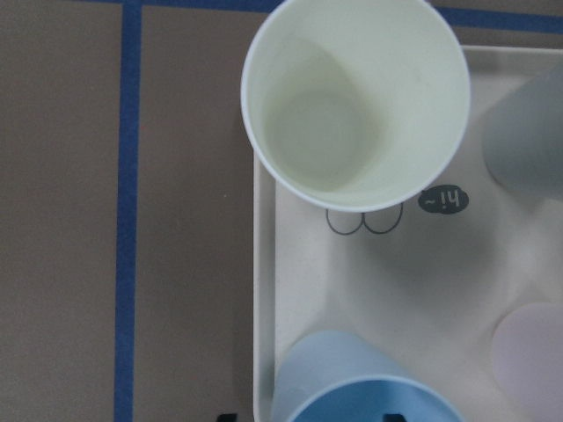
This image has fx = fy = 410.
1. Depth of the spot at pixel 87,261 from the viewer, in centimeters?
Around 21.3 cm.
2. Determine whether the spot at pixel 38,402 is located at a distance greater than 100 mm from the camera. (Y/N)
Y.
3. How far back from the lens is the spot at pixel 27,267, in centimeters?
That's 21.1 cm.
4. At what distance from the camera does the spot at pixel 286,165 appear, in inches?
Roughly 8.4 in from the viewpoint.
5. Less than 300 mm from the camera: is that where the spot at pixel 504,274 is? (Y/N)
Y.
